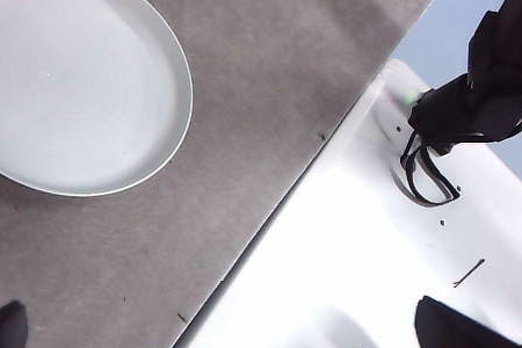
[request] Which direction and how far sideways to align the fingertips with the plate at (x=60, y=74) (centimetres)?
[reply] Roughly 12.3 cm to the left.
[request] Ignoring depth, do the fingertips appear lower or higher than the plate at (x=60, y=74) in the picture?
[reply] The fingertips are lower in the picture.
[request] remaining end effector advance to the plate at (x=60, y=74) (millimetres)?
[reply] The plate at (x=60, y=74): 296 mm.
